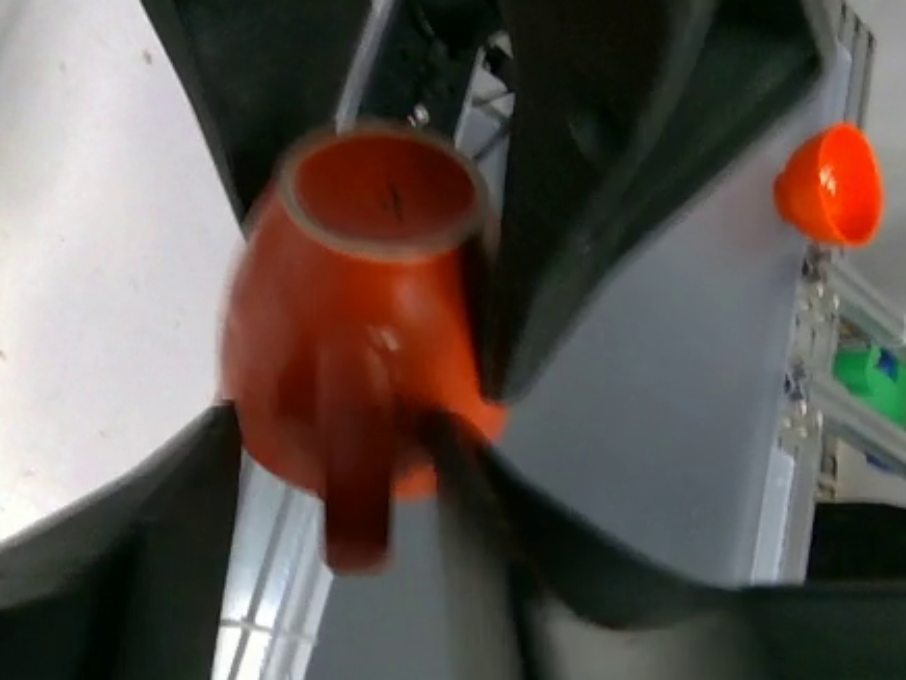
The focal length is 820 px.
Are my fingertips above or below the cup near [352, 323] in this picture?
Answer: below
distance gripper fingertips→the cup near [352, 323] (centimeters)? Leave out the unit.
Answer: 2.3
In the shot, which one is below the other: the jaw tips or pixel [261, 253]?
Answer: the jaw tips
